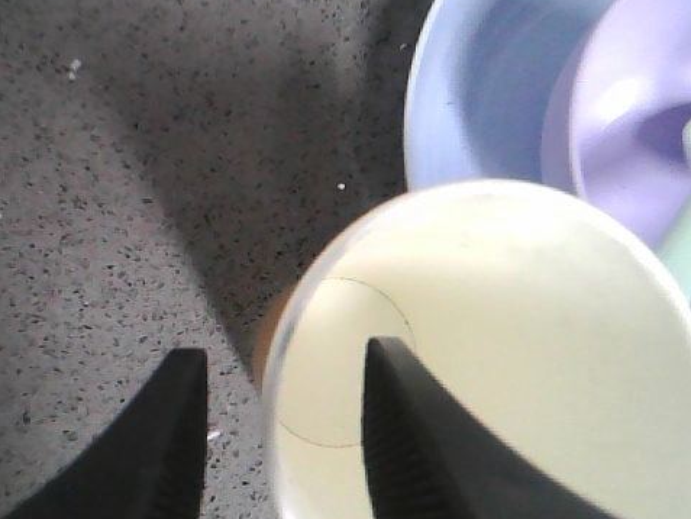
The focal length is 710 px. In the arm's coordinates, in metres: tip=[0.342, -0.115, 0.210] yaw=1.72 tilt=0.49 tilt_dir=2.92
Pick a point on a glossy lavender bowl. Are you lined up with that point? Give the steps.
Glossy lavender bowl: pixel (672, 48)
Where the gripper would land: (271, 378)
Offset right in the image ≈ 0.179 m
Offset up in the image ≈ 0.106 m
Image right, in the arm's axes = (cos(yaw), sin(yaw)) = (cos(1.72), sin(1.72)) = (-0.149, 0.989)
Image up, in the arm's axes = (-sin(yaw), cos(yaw)) = (-0.989, -0.149)
Move = offset right · image right + offset up · image up = 0.179 · (-0.149, 0.989) + 0.106 · (-0.989, -0.149) = (-0.132, 0.161) m
Target = tip + move = (0.342, -0.115) + (-0.132, 0.161) = (0.210, 0.046) m
Distance to move = √((-0.132)² + 0.161²) = 0.208 m
Lined up (within 0.02 m)? 0.208 ≥ 0.02, so no
